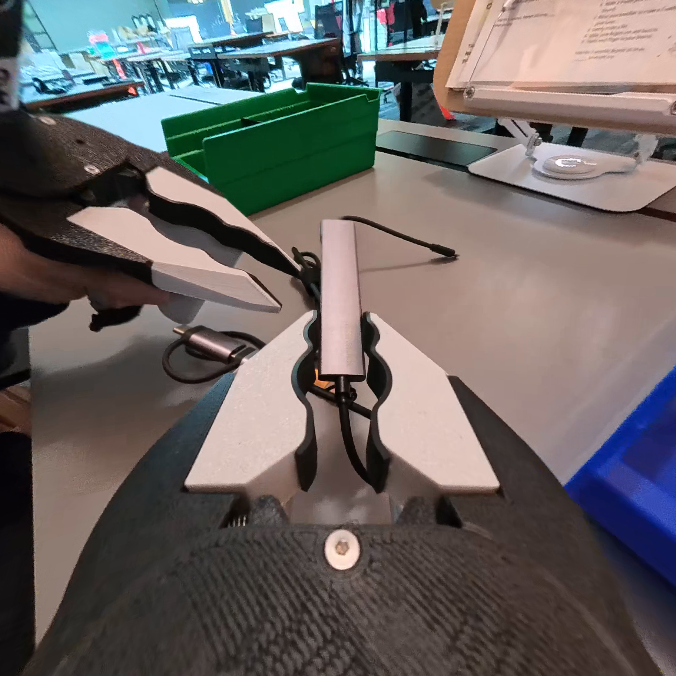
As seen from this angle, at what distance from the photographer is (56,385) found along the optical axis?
0.252m

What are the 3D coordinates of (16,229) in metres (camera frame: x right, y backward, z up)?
(-0.138, -0.131, 0.046)

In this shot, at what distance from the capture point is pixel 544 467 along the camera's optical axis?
0.066m

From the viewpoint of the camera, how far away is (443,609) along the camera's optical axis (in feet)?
0.140

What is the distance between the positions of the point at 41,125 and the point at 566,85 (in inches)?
16.67

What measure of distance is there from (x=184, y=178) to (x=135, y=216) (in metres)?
0.049

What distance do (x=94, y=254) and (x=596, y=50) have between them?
43.7 cm

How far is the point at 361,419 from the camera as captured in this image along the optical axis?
0.652 feet

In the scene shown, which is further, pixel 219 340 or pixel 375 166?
pixel 375 166

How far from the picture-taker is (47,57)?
418.6 cm

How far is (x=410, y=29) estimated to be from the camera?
132.79 inches

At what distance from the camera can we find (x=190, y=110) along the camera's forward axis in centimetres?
100.6

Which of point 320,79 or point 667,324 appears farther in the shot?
point 320,79

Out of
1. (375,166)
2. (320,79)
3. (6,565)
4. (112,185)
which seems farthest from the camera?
(320,79)

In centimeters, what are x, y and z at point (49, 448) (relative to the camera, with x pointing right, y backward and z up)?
(-20.2, -21.1, -7.8)

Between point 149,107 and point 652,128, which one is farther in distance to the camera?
point 149,107

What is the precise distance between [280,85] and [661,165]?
524.8 cm

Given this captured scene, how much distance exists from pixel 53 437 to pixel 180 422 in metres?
0.221

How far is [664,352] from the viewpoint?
20.5 cm

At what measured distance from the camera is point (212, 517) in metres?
0.057

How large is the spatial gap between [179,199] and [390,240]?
235mm

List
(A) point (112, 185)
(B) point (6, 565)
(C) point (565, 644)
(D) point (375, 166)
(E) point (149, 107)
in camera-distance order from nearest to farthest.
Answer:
(C) point (565, 644) < (A) point (112, 185) < (B) point (6, 565) < (D) point (375, 166) < (E) point (149, 107)

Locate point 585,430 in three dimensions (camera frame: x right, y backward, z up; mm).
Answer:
(149, -176, -55)
